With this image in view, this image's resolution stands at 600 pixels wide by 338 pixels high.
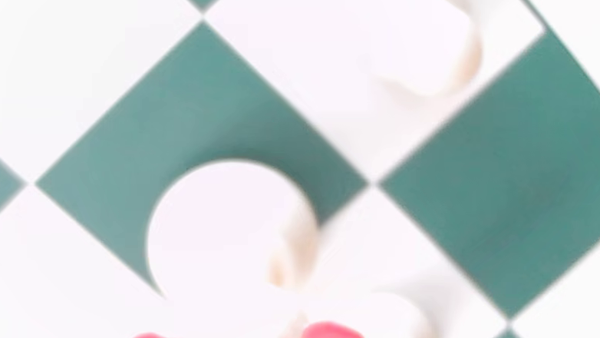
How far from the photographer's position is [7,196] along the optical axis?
0.142 meters

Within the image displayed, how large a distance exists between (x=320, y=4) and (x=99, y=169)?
41 millimetres

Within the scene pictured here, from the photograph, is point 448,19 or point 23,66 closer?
point 448,19

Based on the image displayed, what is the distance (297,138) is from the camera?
14.3 centimetres

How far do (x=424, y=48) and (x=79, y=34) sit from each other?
5.3 cm

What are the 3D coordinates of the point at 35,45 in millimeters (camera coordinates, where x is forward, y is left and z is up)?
(134, 38, 18)

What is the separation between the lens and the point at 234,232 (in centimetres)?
13.1

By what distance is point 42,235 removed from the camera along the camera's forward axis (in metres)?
0.145

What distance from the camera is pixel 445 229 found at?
151 millimetres

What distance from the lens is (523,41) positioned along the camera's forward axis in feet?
0.464

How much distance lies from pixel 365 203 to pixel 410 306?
0.77 inches

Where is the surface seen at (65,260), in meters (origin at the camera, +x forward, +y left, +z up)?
(0.147, 0.037, -0.015)

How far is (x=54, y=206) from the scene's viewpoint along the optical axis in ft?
0.470

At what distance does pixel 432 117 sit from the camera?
14.4 cm

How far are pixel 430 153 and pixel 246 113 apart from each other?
0.029 metres

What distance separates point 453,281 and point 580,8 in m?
0.049

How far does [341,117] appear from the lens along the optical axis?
0.143 m

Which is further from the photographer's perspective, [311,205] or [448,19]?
[311,205]

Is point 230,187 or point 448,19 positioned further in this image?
point 230,187

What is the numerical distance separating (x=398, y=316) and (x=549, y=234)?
2.9cm

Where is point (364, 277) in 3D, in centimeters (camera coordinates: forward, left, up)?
(15.2, -1.0, -1.8)
